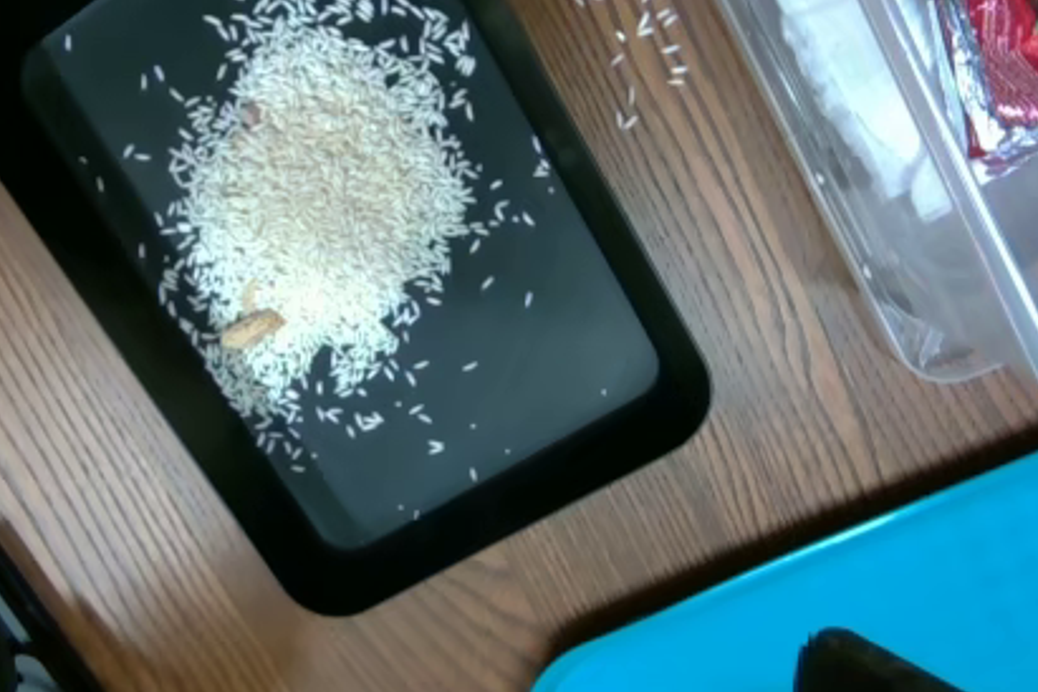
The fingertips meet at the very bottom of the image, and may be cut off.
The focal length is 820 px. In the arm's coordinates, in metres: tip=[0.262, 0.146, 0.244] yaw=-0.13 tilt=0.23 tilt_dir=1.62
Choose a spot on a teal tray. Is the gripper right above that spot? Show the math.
Teal tray: at (1029, 582)
Going straight down, the gripper lands at: (430, 313)
Offset right in the image ≈ 0.261 m
Offset up in the image ≈ -0.114 m
Image right, in the arm's axes = (cos(yaw), sin(yaw)) = (cos(-0.13), sin(-0.13)) = (0.992, -0.130)
Image up, in the arm's axes = (-sin(yaw), cos(yaw)) = (0.130, 0.992)
Move = offset right × image right + offset up × image up = 0.261 × (0.992, -0.130) + (-0.114) × (0.130, 0.992) = (0.244, -0.147) m
Goal = tip + move = (0.262, 0.146) + (0.244, -0.147) = (0.506, -0.001) m
Length of the move = √(0.244² + (-0.147)²) = 0.285 m
Lined up (within 0.02 m)? 0.285 ≥ 0.02, so no
